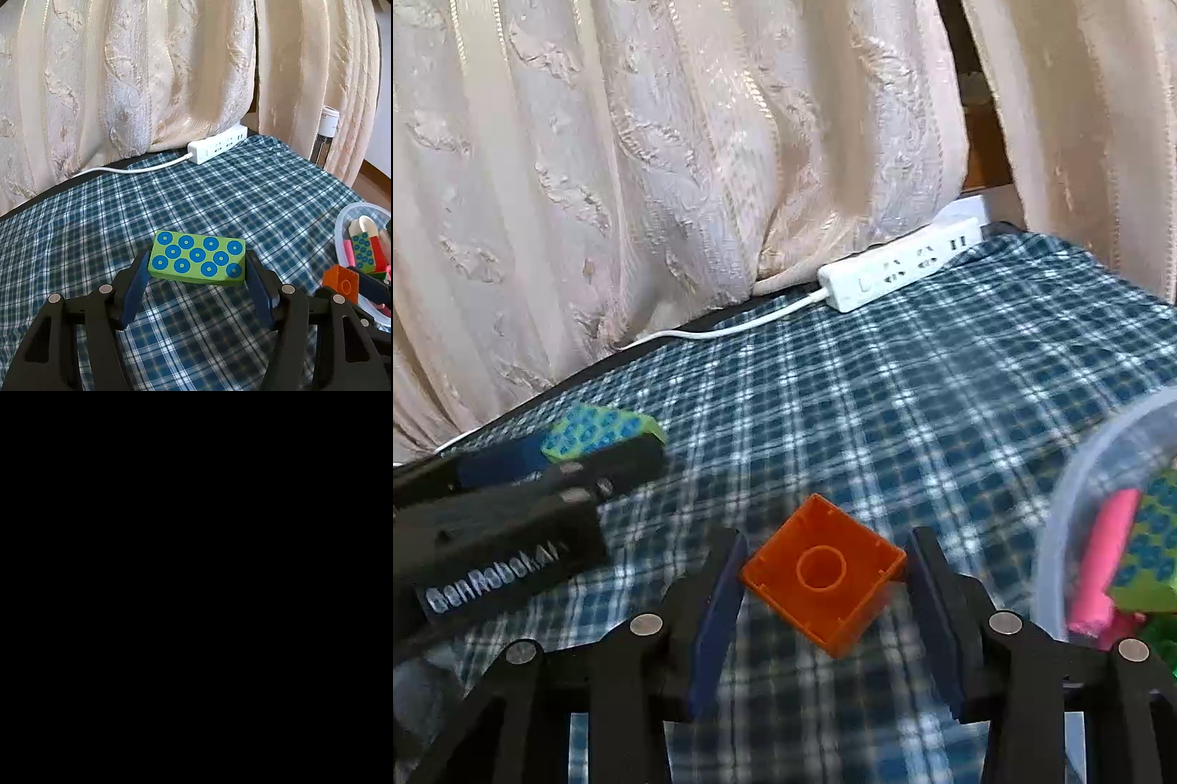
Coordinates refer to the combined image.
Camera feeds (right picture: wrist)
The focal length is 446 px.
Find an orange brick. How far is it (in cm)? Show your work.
Pixel: (824, 583)
Opposite edges: (775, 533), (879, 613)
Span in the image = √((879 - 775)² + (613 - 533)²) = 131 px
Physical span ≈ 3.5 cm
Distance = focal length × physical span / span in the image = 446 × 3.5 / 131 = 11.9 cm
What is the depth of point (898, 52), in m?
0.275
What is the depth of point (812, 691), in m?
0.159
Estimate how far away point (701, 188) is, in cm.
37.3
